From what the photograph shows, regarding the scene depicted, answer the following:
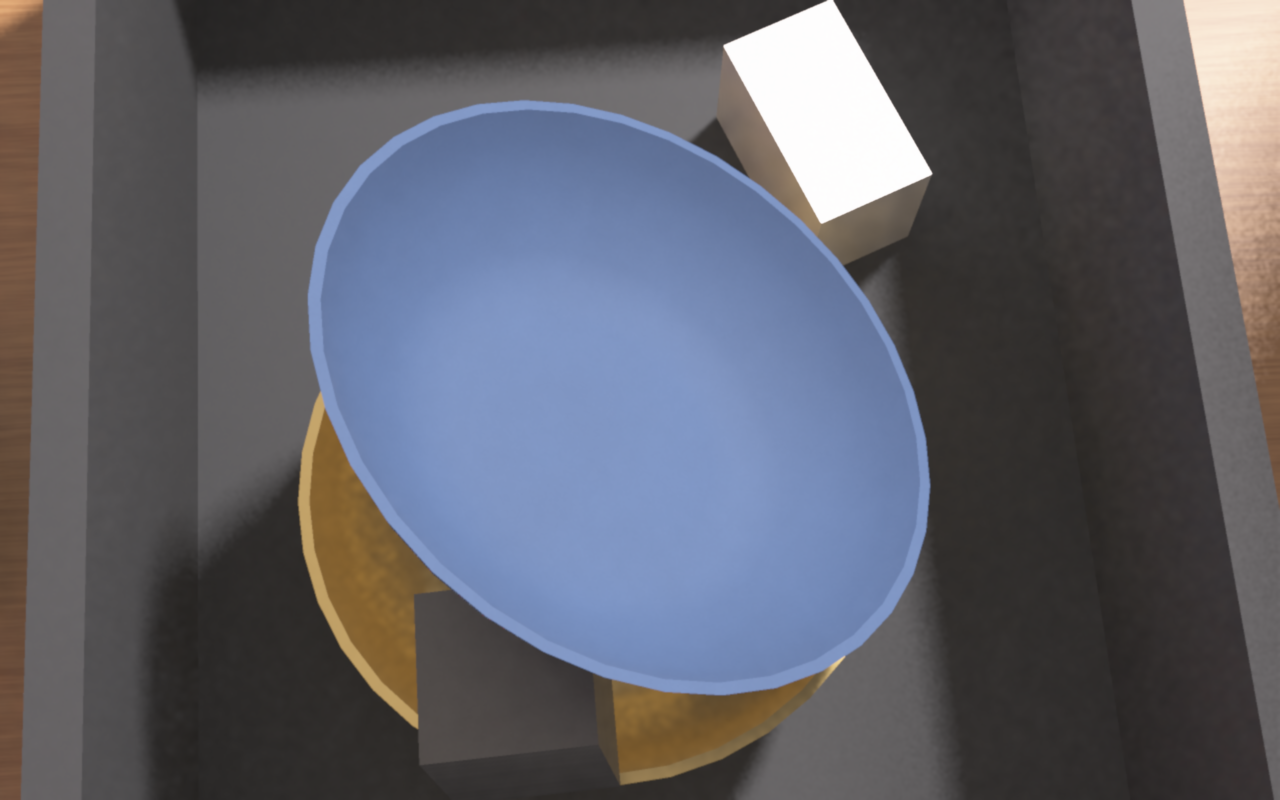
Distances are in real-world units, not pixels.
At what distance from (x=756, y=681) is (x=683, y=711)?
110 millimetres

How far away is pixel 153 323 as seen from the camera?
0.508 metres

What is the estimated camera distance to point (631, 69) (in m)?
0.595

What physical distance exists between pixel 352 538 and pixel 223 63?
18.1cm

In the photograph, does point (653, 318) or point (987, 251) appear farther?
point (987, 251)

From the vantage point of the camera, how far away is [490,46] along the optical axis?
23.52 inches

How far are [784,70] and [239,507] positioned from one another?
0.214 meters

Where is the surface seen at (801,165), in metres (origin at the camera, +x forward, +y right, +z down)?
(0.533, 0.048, -0.070)

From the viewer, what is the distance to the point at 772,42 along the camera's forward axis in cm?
54.5

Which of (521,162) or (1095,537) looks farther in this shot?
(1095,537)

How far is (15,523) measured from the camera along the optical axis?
550 millimetres

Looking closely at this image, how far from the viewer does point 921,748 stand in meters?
0.529

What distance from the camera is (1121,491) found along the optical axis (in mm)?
512

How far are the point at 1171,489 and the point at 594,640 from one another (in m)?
0.162

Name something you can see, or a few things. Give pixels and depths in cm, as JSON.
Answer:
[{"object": "block", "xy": [821, 132], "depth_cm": 53.6}]

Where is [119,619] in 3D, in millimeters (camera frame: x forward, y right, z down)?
(451, -131, 55)

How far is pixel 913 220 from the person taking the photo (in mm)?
565

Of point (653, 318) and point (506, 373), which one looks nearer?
point (506, 373)
